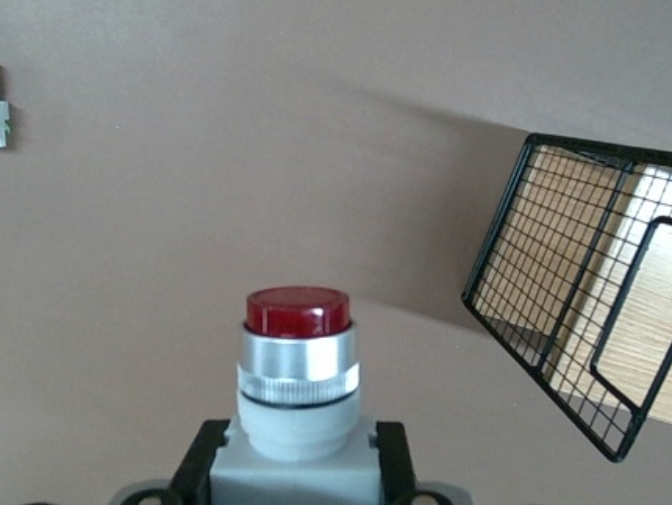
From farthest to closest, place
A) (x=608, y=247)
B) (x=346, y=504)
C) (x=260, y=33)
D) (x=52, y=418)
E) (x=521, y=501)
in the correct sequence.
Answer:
(x=521, y=501) → (x=52, y=418) → (x=260, y=33) → (x=608, y=247) → (x=346, y=504)

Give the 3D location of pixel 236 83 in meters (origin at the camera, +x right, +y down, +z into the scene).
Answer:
(-0.078, -0.133, 0.475)

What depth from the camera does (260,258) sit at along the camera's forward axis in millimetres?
512

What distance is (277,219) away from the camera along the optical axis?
50.5 centimetres

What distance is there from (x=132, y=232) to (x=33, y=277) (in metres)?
0.091

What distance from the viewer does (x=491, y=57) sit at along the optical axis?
487mm

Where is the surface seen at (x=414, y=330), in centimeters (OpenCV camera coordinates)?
(7.1, 7.0, 54.1)

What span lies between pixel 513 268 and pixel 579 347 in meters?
0.114

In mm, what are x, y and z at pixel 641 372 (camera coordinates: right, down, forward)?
(199, 78, 391)

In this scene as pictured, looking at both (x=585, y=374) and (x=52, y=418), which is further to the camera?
(x=52, y=418)

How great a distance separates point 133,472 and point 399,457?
483 mm

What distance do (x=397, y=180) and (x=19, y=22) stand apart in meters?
0.315

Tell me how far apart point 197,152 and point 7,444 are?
0.312 metres

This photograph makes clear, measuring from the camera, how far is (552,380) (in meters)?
0.383

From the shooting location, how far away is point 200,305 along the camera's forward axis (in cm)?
51.8

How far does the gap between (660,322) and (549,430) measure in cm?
23.3

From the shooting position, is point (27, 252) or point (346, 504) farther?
point (27, 252)

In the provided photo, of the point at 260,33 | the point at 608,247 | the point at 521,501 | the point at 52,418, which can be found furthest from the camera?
the point at 521,501

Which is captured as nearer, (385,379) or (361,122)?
(361,122)

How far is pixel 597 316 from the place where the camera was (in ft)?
1.194

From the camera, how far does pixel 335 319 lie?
13.3 centimetres

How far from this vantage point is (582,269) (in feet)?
1.242

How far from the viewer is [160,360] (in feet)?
1.731
